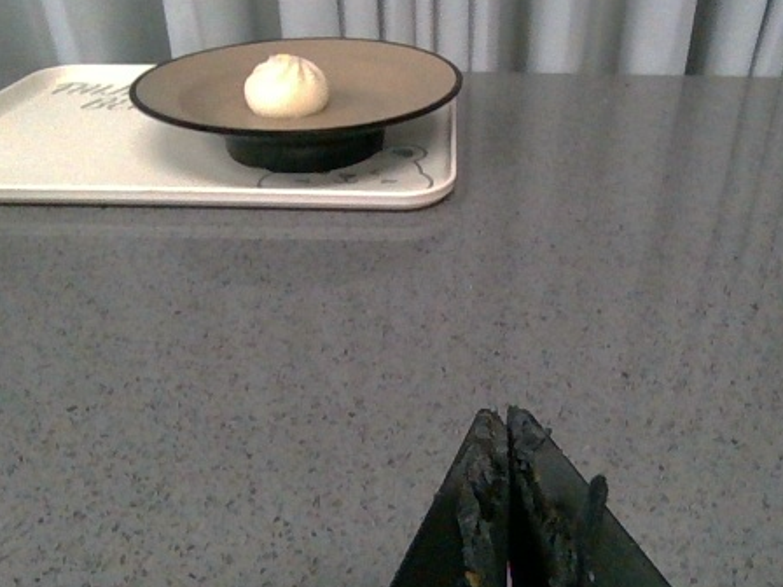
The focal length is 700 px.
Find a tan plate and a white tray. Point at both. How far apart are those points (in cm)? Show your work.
Tan plate: at (385, 84), depth ≈ 53.6 cm
White tray: at (63, 137), depth ≈ 51.8 cm
Offset in the image plane ≈ 24.4 cm
Depth offset = 53.6 - 51.8 = 1.8 cm
Total distance = √(offset in the image plane² + depth offset²) = √(24.4² + 1.8²) = 24.5 cm
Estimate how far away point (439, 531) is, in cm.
7.3
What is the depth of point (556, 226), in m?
0.41
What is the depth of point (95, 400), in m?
0.27
